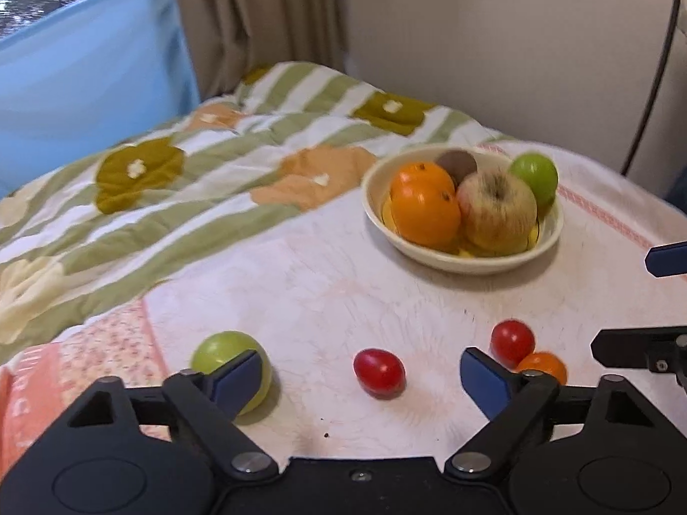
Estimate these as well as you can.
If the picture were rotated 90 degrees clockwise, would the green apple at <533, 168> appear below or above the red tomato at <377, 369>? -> Below.
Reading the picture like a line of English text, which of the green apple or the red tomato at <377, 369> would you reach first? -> The red tomato.
